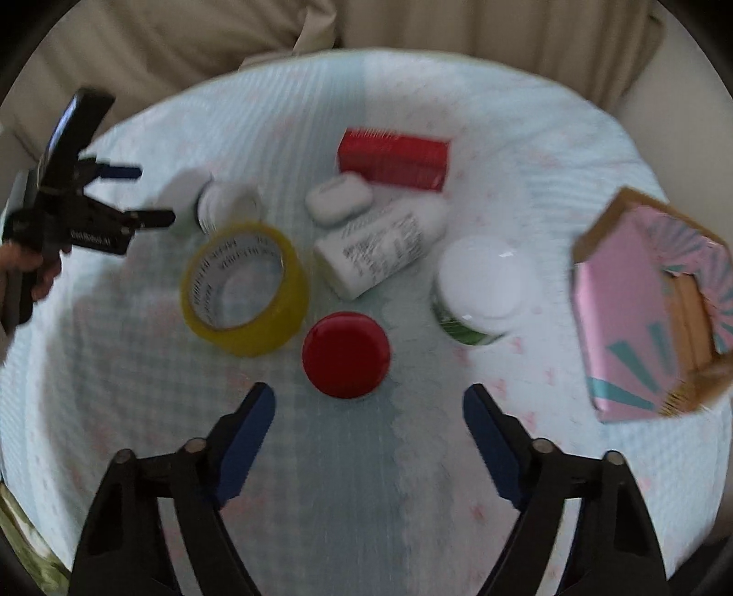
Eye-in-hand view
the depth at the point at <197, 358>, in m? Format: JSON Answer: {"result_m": 0.210}
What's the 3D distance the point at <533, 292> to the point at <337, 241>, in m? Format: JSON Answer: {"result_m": 0.145}
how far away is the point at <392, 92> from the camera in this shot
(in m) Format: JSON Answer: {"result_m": 0.339}
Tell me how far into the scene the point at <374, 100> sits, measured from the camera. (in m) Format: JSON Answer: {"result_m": 0.330}
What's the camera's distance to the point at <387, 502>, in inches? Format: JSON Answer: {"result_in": 6.7}
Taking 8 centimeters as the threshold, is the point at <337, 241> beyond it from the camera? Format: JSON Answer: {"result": true}
